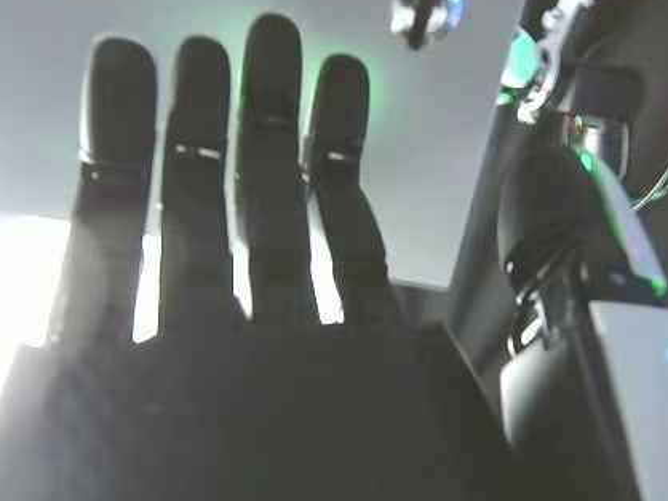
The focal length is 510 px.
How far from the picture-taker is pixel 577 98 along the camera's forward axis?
0.476m

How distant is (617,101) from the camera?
1.571ft

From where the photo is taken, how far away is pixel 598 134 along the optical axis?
1.614 ft

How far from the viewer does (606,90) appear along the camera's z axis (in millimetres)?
476

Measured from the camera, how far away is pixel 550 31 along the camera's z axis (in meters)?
0.450
